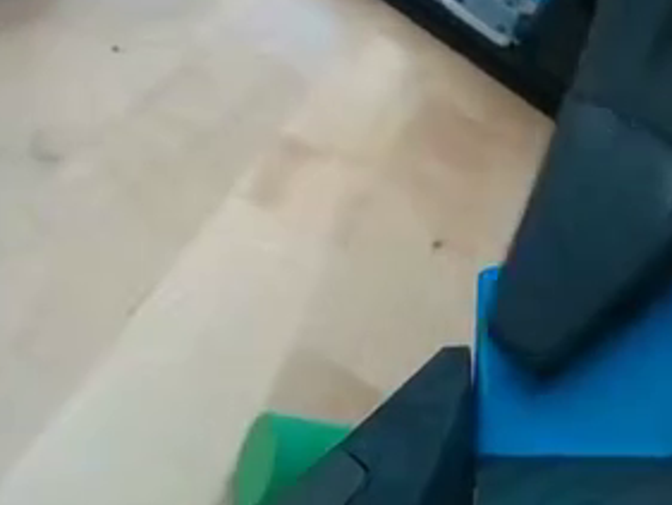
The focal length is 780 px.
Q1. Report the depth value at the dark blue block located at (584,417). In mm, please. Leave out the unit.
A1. 89

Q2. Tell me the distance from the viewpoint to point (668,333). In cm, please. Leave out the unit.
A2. 9.3

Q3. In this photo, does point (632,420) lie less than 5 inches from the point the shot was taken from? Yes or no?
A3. Yes

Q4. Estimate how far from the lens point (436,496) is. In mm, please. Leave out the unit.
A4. 73

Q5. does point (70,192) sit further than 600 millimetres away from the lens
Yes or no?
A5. No

